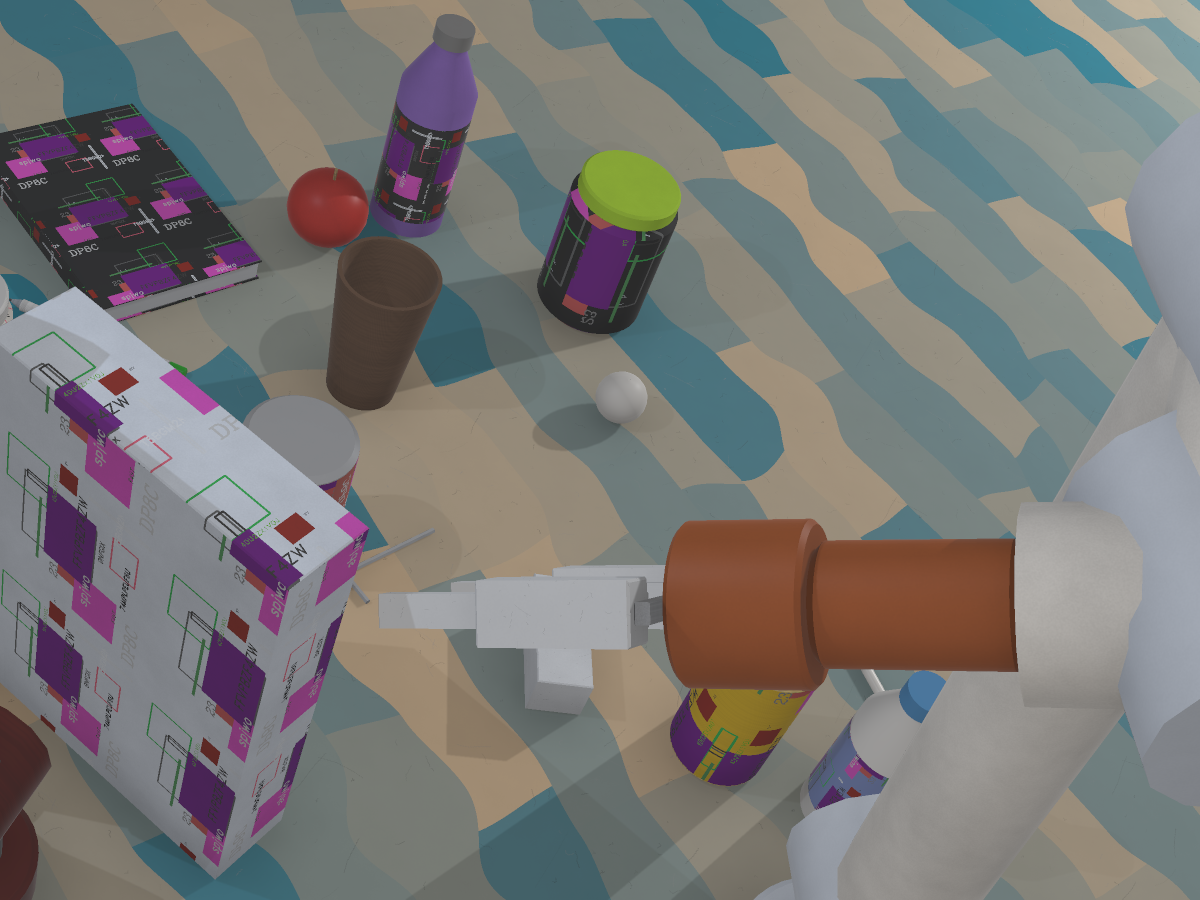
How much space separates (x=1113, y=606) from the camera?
534mm

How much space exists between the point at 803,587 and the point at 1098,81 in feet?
4.666

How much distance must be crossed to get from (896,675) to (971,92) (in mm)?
800

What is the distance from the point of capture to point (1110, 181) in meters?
1.705

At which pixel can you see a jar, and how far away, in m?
(609, 242), 1.247 m

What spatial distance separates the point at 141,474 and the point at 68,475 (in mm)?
63

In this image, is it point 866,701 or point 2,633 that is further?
point 866,701

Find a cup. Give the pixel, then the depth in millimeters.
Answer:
(373, 328), 1126 millimeters

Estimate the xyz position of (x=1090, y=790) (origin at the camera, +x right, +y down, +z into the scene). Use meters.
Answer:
(0.347, 0.241, 1.163)

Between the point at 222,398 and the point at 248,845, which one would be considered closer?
the point at 248,845

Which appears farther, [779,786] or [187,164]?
[187,164]

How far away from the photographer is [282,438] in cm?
101.6

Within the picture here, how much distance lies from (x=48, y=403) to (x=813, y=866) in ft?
1.558

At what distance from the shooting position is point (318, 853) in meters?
0.963

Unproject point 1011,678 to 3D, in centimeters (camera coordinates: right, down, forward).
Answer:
(17.6, 9.8, 70.2)

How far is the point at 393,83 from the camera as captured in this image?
4.803ft

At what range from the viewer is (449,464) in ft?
3.901

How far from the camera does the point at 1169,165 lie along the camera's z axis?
0.568 metres

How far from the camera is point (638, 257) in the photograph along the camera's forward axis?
4.134 ft
